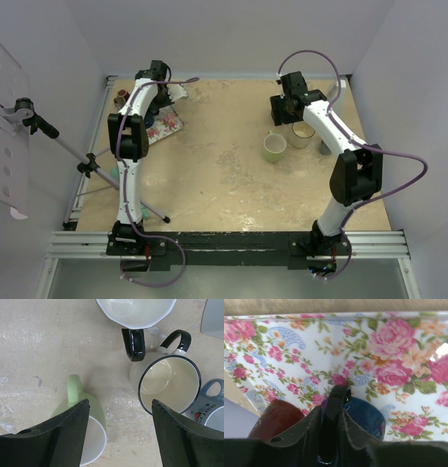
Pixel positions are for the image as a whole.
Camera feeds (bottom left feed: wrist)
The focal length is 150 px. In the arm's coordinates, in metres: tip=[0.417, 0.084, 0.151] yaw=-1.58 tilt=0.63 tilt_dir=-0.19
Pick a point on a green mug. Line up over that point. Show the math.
Green mug: at (98, 413)
Going straight down, the gripper lands at: (110, 384)
Error right in the image ≈ -0.022 m
Error up in the image ≈ -0.026 m
Image right, in the arm's axes = (cos(yaw), sin(yaw)) = (cos(-1.58), sin(-1.58)) = (-0.009, -1.000)
Image up, in the arm's axes = (-sin(yaw), cos(yaw)) = (1.000, -0.009)
Move = error right * image right + error up * image up = -0.022 * (-0.009, -1.000) + (-0.026) * (1.000, -0.009) = (-0.026, 0.022) m
Goal = tip + move = (0.417, 0.084) + (-0.026, 0.022) = (0.391, 0.106) m
Distance to move = sqrt((-0.026)^2 + 0.022^2) = 0.034 m
Lined up before moving (within 0.02 m)? 0.034 >= 0.02, so no
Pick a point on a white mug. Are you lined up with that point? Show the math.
White mug: at (135, 309)
Going straight down, the gripper lands at: (110, 384)
Error right in the image ≈ 0.042 m
Error up in the image ≈ 0.125 m
Image right, in the arm's axes = (cos(yaw), sin(yaw)) = (cos(-1.58), sin(-1.58)) = (-0.009, -1.000)
Image up, in the arm's axes = (-sin(yaw), cos(yaw)) = (1.000, -0.009)
Move = error right * image right + error up * image up = 0.042 * (-0.009, -1.000) + 0.125 * (1.000, -0.009) = (0.125, -0.043) m
Goal = tip + move = (0.417, 0.084) + (0.125, -0.043) = (0.542, 0.041) m
Distance to move = sqrt(0.125^2 + (-0.043)^2) = 0.132 m
Lined up (within 0.02 m)? 0.132 >= 0.02, so no
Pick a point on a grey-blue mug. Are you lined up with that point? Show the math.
Grey-blue mug: at (222, 413)
Going straight down, the gripper lands at: (110, 384)
Error right in the image ≈ 0.189 m
Error up in the image ≈ -0.046 m
Image right, in the arm's axes = (cos(yaw), sin(yaw)) = (cos(-1.58), sin(-1.58)) = (-0.009, -1.000)
Image up, in the arm's axes = (-sin(yaw), cos(yaw)) = (1.000, -0.009)
Move = error right * image right + error up * image up = 0.189 * (-0.009, -1.000) + (-0.046) * (1.000, -0.009) = (-0.048, -0.189) m
Goal = tip + move = (0.417, 0.084) + (-0.048, -0.189) = (0.369, -0.105) m
Distance to move = sqrt((-0.048)^2 + (-0.189)^2) = 0.195 m
Lined up (within 0.02 m)? 0.195 >= 0.02, so no
